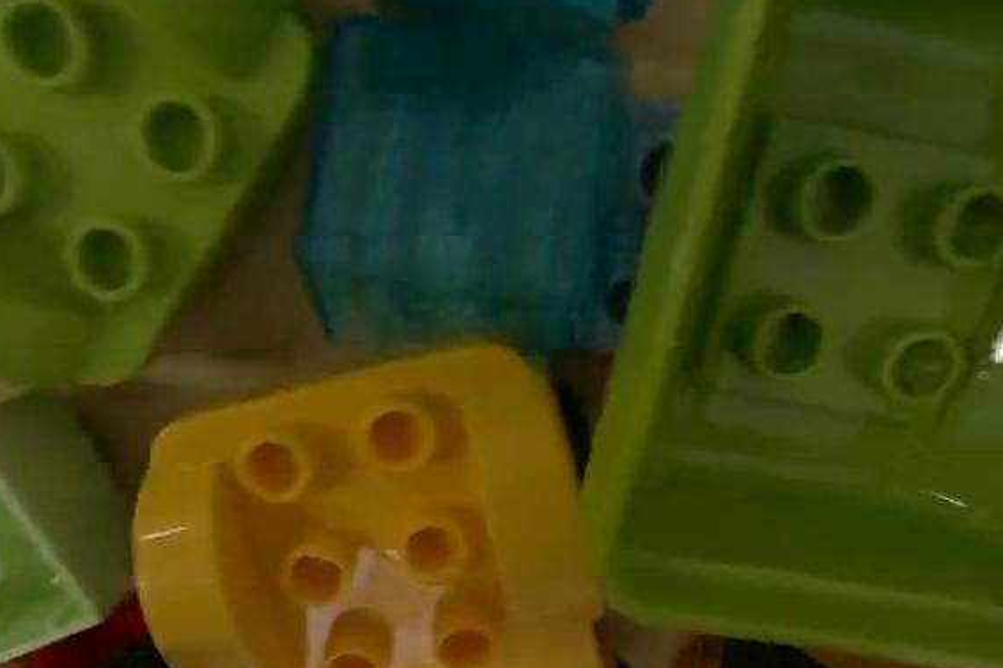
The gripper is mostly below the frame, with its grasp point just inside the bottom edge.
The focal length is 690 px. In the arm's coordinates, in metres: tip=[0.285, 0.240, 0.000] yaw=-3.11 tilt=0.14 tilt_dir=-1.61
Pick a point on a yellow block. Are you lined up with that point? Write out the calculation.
Yellow block: at (394, 564)
Where the gripper would land: (454, 663)
Error right in the image ≈ -0.006 m
Error up in the image ≈ 0.019 m
Image right, in the arm's axes = (cos(yaw), sin(yaw)) = (cos(-3.11), sin(-3.11)) = (-1.000, -0.032)
Image up, in the arm's axes = (-sin(yaw), cos(yaw)) = (0.032, -1.000)
Move = error right × image right + error up × image up = -0.006 × (-1.000, -0.032) + 0.019 × (0.032, -1.000) = (0.007, -0.019) m
New position = tip + move = (0.285, 0.240) + (0.007, -0.019) = (0.292, 0.221) m
Distance to move = √(0.007² + (-0.019)²) = 0.02025 m
Lined up (within 0.02 m)? 0.02025 ≥ 0.02, so no
